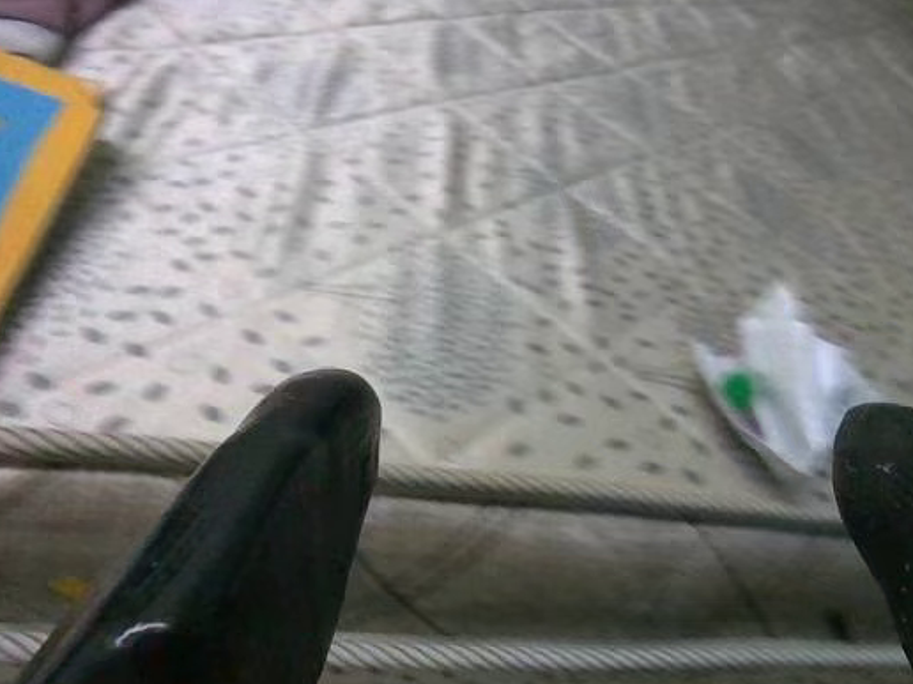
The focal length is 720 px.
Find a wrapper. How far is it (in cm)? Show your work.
Position in the image: (779, 387)
Edges: (735, 433), (832, 343)
Apparent size = √((832 - 735)² + (433 - 343)²) = 132 px
Physical size ≈ 5.8 cm
Depth = focal length · physical size / apparent size = 720 · 5.8 / 132 = 31.6 cm
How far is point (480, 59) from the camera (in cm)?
51.8
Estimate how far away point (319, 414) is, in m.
0.08
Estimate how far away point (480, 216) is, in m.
0.38
